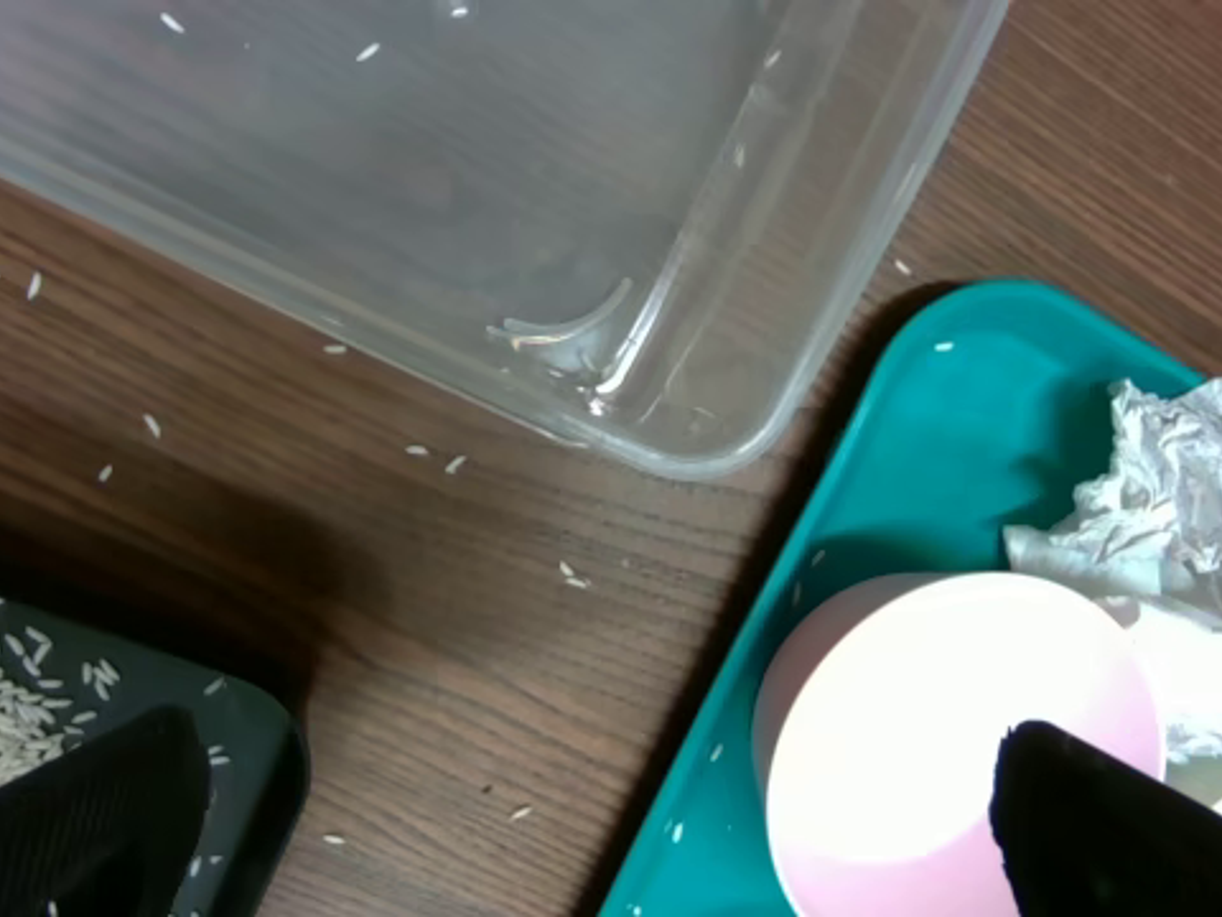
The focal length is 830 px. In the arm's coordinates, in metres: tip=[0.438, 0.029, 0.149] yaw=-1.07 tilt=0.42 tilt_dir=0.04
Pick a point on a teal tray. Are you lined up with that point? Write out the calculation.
Teal tray: pixel (976, 434)
Spot straight below the gripper: (496, 530)
Offset right in the picture ≈ 0.151 m
Offset up in the picture ≈ 0.029 m
Picture right, in the arm's axes = (cos(yaw), sin(yaw)) = (cos(-1.07), sin(-1.07)) = (0.480, -0.877)
Picture up, in the arm's axes = (-sin(yaw), cos(yaw)) = (0.877, 0.480)
Move = offset right · picture right + offset up · picture up = 0.151 · (0.480, -0.877) + 0.029 · (0.877, 0.480) = (0.098, -0.119) m
New position = tip + move = (0.438, 0.029) + (0.098, -0.119) = (0.536, -0.090) m
Length of the move = √(0.098² + (-0.119)²) = 0.154 m
Lined up (within 0.02 m)? 0.154 ≥ 0.02, so no
